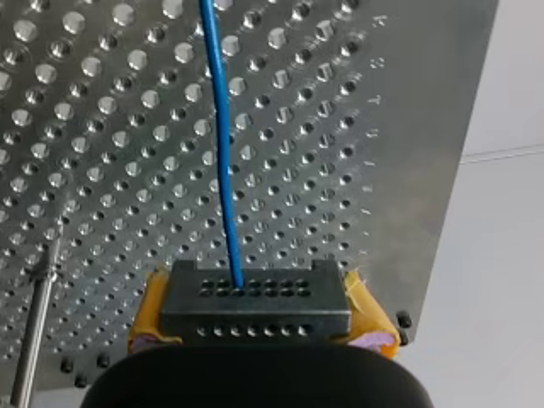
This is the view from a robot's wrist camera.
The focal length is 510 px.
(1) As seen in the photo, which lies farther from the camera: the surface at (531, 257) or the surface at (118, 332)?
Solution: Of the surface at (531, 257) and the surface at (118, 332), the more distant from the viewpoint is the surface at (531, 257).
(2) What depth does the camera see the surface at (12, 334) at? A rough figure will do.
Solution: The surface at (12, 334) lies at roughly 36 centimetres from the camera.
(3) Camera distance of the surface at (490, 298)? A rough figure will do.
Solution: The z-distance from the camera to the surface at (490, 298) is 71 centimetres.
